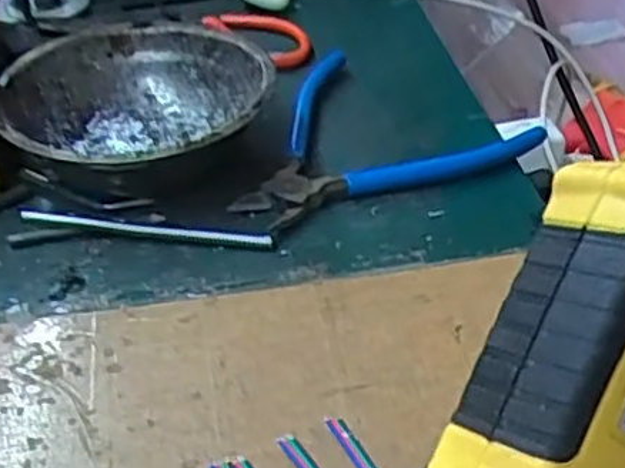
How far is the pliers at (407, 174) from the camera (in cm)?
42.5
